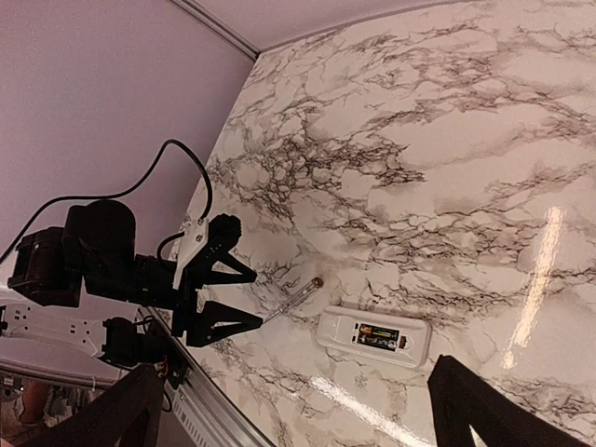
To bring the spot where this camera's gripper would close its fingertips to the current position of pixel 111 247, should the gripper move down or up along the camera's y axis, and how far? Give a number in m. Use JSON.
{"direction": "up", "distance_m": 0.029}

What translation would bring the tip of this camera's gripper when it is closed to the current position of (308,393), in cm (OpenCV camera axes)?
(2.0, 15.9, 25.9)

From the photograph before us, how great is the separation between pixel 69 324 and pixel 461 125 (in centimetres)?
66.7

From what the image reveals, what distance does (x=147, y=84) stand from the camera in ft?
2.23

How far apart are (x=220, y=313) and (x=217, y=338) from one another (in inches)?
1.83

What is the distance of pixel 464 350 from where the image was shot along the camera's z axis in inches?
10.04

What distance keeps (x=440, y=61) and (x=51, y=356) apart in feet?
3.34

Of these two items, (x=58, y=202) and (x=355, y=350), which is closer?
(x=355, y=350)

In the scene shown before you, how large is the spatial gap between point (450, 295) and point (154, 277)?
0.30m

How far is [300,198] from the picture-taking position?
0.48m

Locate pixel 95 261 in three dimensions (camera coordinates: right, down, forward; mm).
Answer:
(-176, 36, 252)

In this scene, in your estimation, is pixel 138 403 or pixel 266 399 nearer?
pixel 138 403

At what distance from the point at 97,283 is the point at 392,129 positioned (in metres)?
0.40

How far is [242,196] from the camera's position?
591mm

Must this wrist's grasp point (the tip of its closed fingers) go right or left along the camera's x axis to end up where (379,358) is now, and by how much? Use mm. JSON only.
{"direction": "right", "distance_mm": 87}

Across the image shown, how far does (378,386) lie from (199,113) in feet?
2.43

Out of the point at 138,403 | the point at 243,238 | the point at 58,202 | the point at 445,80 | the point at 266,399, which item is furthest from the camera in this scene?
the point at 58,202

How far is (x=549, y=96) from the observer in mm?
257

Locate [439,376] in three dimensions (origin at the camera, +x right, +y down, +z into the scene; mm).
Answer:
(48, 51, 89)

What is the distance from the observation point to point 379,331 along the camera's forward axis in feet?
1.00

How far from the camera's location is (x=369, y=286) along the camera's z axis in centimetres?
35.2

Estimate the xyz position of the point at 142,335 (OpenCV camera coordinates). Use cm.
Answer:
(-29.8, 22.9, 56.9)

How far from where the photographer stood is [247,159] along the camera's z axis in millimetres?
625

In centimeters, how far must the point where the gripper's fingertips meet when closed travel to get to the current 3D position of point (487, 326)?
24.1

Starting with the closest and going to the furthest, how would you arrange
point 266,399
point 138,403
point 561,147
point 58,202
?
point 138,403, point 561,147, point 266,399, point 58,202

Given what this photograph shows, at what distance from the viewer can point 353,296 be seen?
36.2 cm

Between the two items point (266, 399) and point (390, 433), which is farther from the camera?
point (266, 399)
